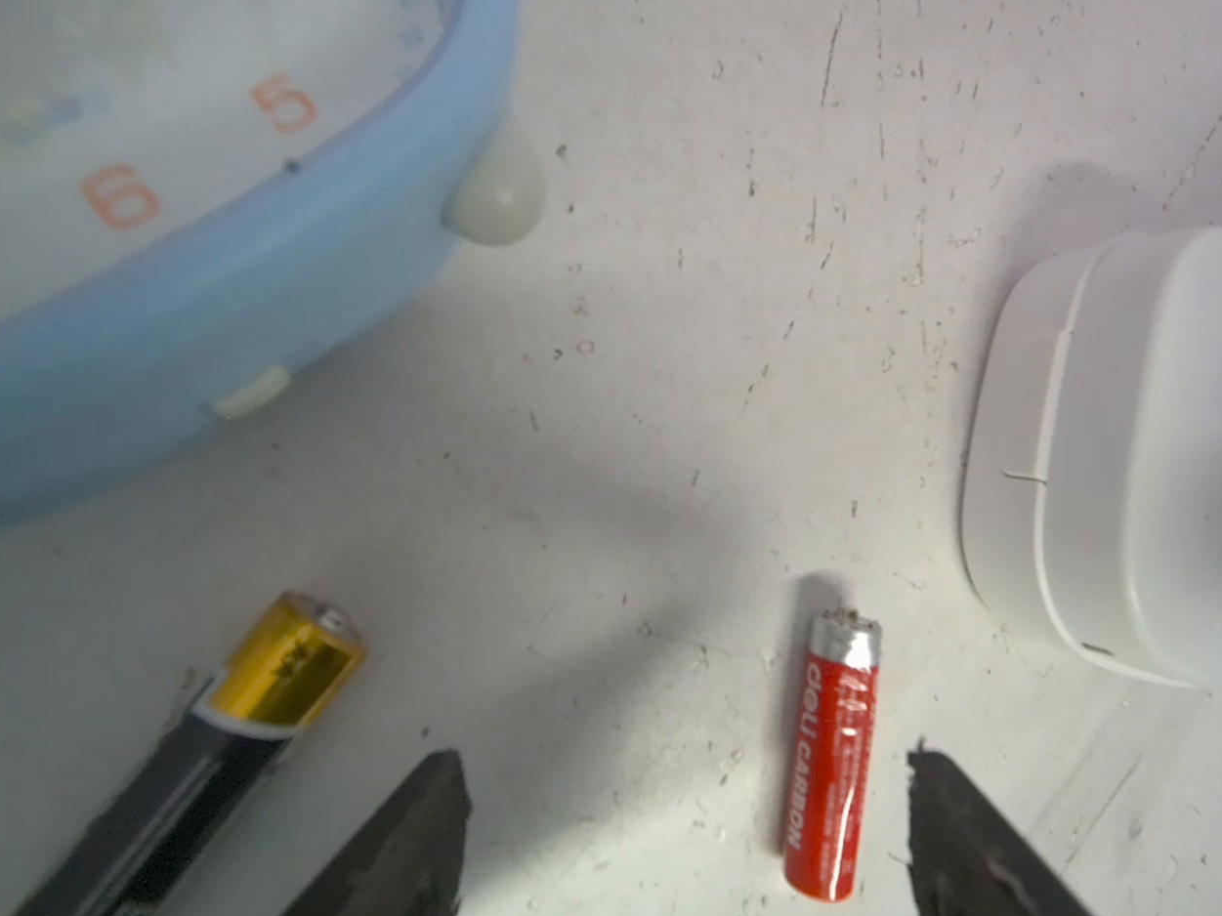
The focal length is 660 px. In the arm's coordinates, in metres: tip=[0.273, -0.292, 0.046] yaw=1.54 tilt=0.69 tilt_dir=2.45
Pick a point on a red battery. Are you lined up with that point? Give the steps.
Red battery: pixel (833, 755)
Going straight down, the gripper lands at: (627, 726)
Gap right in the image ≈ 0.038 m
Gap up in the image ≈ -0.008 m
Image right, in the arm's axes = (cos(yaw), sin(yaw)) = (cos(1.54), sin(1.54)) = (0.031, 1.000)
Image up, in the arm's axes = (-sin(yaw), cos(yaw)) = (-1.000, 0.031)
Move = gap right × image right + gap up × image up = 0.038 × (0.031, 1.000) + (-0.008) × (-1.000, 0.031) = (0.009, 0.038) m
Target = tip + move = (0.273, -0.292) + (0.009, 0.038) = (0.282, -0.254) m
Length of the move = √(0.009² + 0.038²) = 0.039 m
Lined up (within 0.02 m)? 0.039 ≥ 0.02, so no
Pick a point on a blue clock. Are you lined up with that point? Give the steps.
Blue clock: pixel (178, 329)
Going straight down, the gripper lands at: (627, 726)
Gap right in the image ≈ -0.058 m
Gap up in the image ≈ 0.055 m
Image right, in the arm's axes = (cos(yaw), sin(yaw)) = (cos(1.54), sin(1.54)) = (0.031, 1.000)
Image up, in the arm's axes = (-sin(yaw), cos(yaw)) = (-1.000, 0.031)
Move = gap right × image right + gap up × image up = -0.058 × (0.031, 1.000) + 0.055 × (-1.000, 0.031) = (-0.057, -0.056) m
Target = tip + move = (0.273, -0.292) + (-0.057, -0.056) = (0.216, -0.348) m
Length of the move = √((-0.057)² + (-0.056)²) = 0.080 m
Lined up (within 0.02 m)? 0.080 ≥ 0.02, so no
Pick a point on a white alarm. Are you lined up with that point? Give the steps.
White alarm: pixel (1141, 472)
Going straight down, the gripper lands at: (627, 726)
Gap right in the image ≈ 0.084 m
Gap up in the image ≈ 0.043 m
Image right, in the arm's axes = (cos(yaw), sin(yaw)) = (cos(1.54), sin(1.54)) = (0.031, 1.000)
Image up, in the arm's axes = (-sin(yaw), cos(yaw)) = (-1.000, 0.031)
Move = gap right × image right + gap up × image up = 0.084 × (0.031, 1.000) + 0.043 × (-1.000, 0.031) = (-0.040, 0.085) m
Target = tip + move = (0.273, -0.292) + (-0.040, 0.085) = (0.233, -0.207) m
Length of the move = √((-0.040)² + 0.085²) = 0.094 m
Lined up (within 0.02 m)? 0.094 ≥ 0.02, so no
